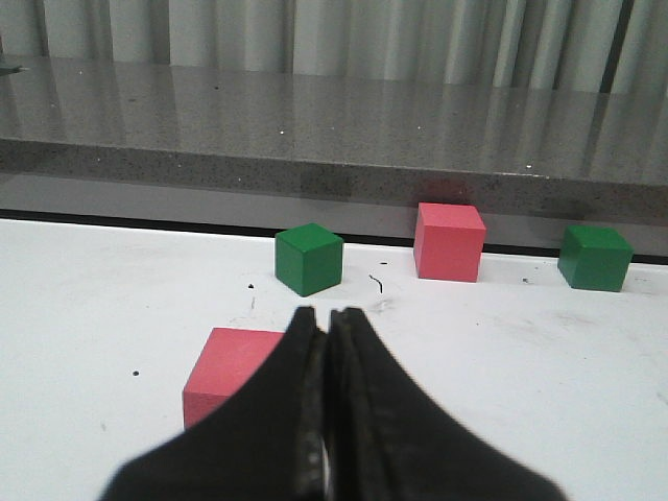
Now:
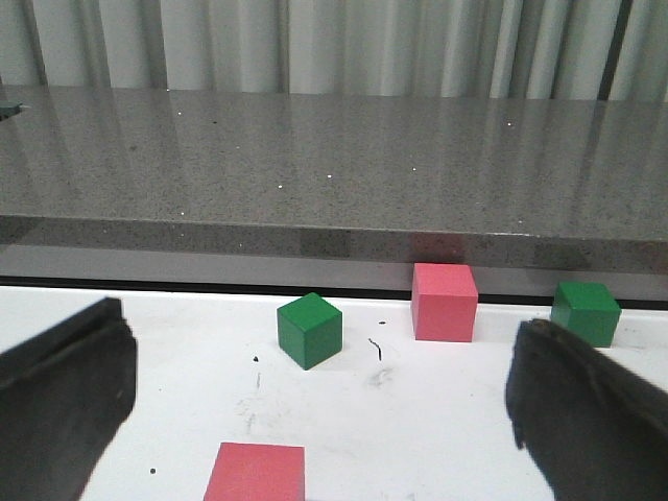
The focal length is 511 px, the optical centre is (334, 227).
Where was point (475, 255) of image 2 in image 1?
[482, 197]
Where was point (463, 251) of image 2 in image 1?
[470, 192]
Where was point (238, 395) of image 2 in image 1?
[231, 314]
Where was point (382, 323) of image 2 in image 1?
[384, 263]
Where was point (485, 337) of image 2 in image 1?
[491, 279]
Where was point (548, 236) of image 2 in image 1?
[558, 178]
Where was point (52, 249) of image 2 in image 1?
[42, 179]
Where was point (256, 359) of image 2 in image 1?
[251, 286]
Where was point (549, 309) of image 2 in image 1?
[556, 260]
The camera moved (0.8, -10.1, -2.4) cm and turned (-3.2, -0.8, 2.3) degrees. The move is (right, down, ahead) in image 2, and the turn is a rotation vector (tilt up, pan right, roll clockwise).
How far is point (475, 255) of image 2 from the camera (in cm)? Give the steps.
Same point in image 1: (482, 197)
Lens distortion: small
Corrected for the turn = (482, 197) rotated by (3.2, 0.8, -2.3) degrees = (489, 162)
Shift in y = 162 - 255 = -93 px
Pixels from centre = 162 - 227 = -65 px
Depth = (focal length * move down - pixels from centre * move ahead) / shift = (511 * (-10.1) - (-65) * (-2.4)) / (-93) = (-5161.1 - 156) / (-93) = -5317.1 / (-93) = 57.2 cm
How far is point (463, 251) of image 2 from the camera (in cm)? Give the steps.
Same point in image 1: (470, 192)
Lens distortion: small
Corrected for the turn = (470, 192) rotated by (3.2, 0.8, -2.3) degrees = (476, 157)
Shift in y = 157 - 251 = -94 px
Pixels from centre = 157 - 227 = -70 px
Depth = (focal length * move down - pixels from centre * move ahead) / shift = (511 * (-10.1) - (-70) * (-2.4)) / (-94) = (-5161.1 - 168) / (-94) = -5329.1 / (-94) = 56.7 cm
